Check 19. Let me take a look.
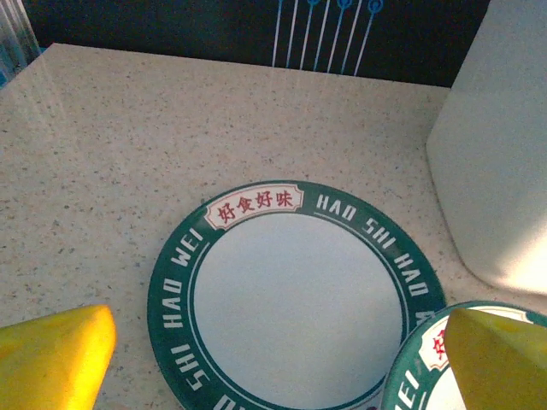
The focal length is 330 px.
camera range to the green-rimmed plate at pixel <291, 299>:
8.4 inches
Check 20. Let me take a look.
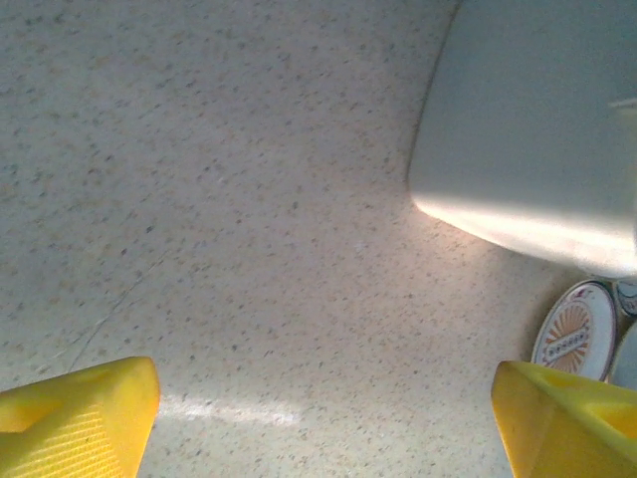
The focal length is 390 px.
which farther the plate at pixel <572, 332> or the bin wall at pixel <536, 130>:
The plate
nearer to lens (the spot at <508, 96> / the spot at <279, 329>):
The spot at <508, 96>
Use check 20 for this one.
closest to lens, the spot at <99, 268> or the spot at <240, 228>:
The spot at <99, 268>
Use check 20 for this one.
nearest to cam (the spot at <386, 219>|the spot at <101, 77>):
The spot at <101, 77>
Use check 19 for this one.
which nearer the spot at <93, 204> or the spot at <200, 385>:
The spot at <200, 385>
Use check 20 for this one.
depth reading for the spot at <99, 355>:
8.7 inches
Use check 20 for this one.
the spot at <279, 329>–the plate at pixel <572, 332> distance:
15.3 inches
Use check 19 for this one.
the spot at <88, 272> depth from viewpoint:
8.3 inches
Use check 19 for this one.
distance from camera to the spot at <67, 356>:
3.0 inches
